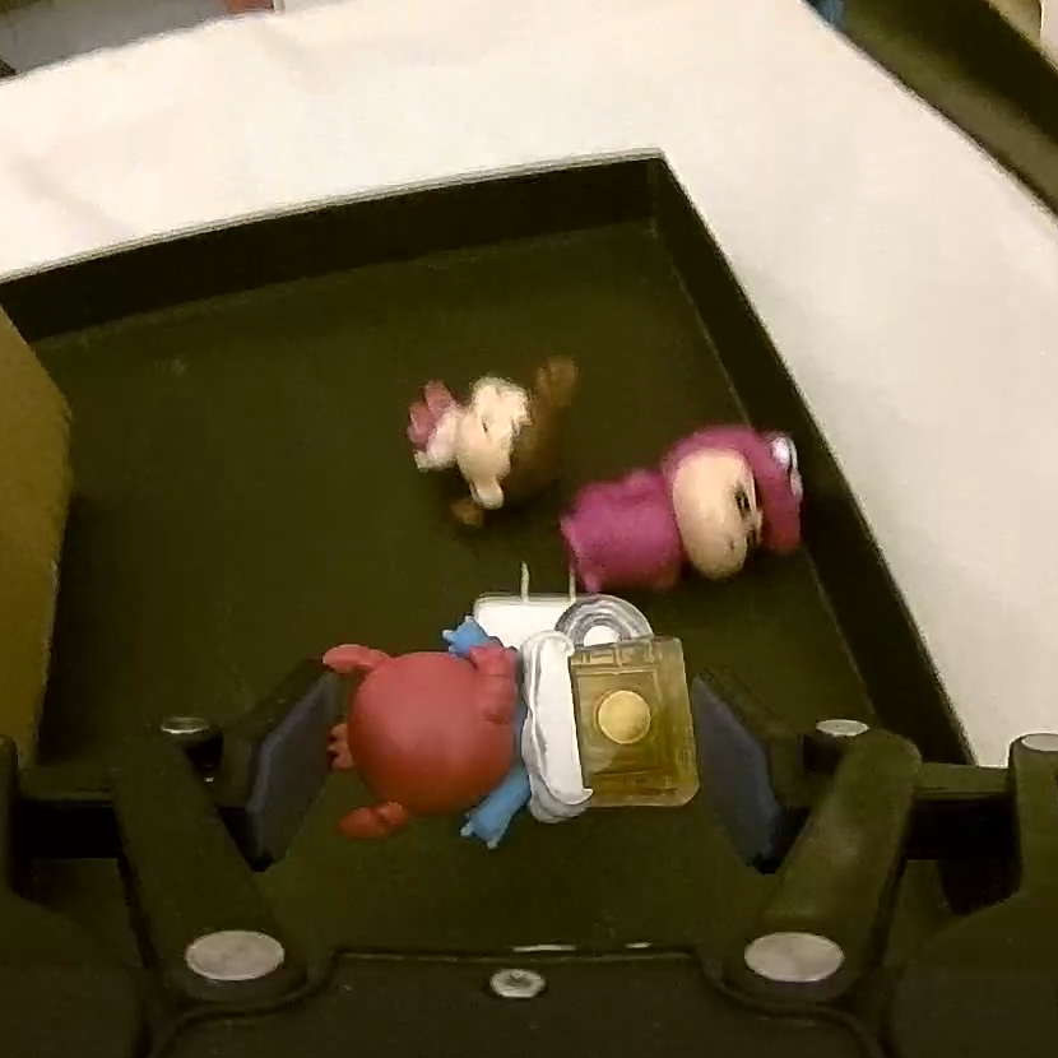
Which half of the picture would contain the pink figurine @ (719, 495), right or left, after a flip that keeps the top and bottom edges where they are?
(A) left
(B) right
A
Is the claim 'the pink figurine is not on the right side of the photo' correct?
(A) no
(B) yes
A
